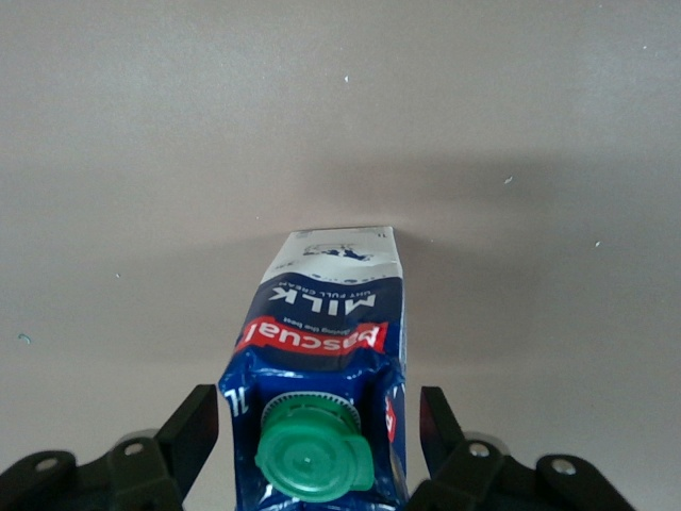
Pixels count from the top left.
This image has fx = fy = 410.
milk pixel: (x=319, y=319)
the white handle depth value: No white handle visible
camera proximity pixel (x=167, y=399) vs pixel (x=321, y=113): Pixel (x=321, y=113)
